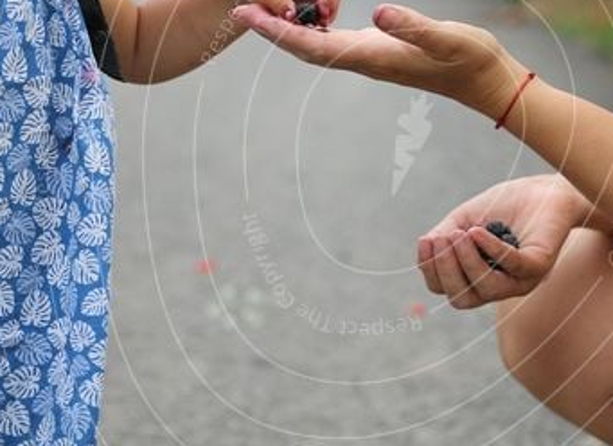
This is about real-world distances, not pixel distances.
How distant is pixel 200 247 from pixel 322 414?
106cm

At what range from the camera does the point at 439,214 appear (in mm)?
3842

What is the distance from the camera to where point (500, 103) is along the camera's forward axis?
1.44m

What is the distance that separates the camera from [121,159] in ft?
16.1

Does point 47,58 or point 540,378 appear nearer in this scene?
point 47,58

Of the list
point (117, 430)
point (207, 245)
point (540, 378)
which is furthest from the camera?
point (207, 245)

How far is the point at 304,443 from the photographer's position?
2.64 metres

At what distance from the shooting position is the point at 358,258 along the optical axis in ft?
12.3

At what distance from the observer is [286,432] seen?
2.66 m

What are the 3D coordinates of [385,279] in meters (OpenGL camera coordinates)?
(0.17, -0.12, -3.61)

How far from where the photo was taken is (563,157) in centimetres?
146

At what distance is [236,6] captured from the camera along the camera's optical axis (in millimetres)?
1619

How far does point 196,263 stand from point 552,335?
1910 millimetres

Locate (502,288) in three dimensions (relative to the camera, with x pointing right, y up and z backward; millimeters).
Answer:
(196, -66, -1675)

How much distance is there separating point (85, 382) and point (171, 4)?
1.29ft

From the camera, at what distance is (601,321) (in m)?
1.82

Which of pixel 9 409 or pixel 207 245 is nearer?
pixel 9 409

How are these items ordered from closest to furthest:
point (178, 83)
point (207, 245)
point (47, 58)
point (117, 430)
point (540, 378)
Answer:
point (47, 58) → point (540, 378) → point (117, 430) → point (207, 245) → point (178, 83)

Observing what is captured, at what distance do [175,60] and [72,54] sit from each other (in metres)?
0.15

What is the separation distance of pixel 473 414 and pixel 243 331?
64 cm

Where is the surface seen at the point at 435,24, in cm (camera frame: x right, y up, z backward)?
(11, 16, -136)

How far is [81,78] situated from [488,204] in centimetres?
47
